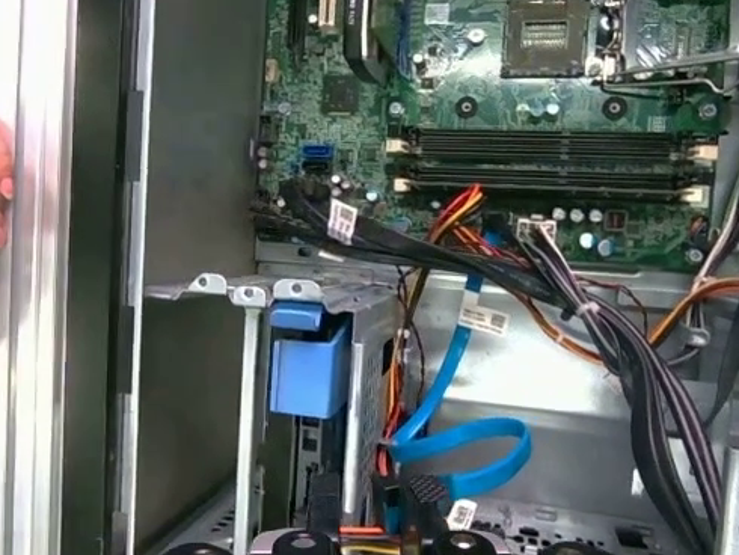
Pick the farther one: the spot at pixel 291,512 or the spot at pixel 723,346. the spot at pixel 723,346
How far is the spot at pixel 181,257 from me, looking through this camera? (Unit: centimetres) 26.6 cm
The spot at pixel 291,512 to the spot at pixel 181,257, how far? (Unit: centimetres) 12.1 cm
What distance is there between the spot at pixel 536,107 and the spot at pixel 219,68? (Unit: centimetres) 16.3 cm
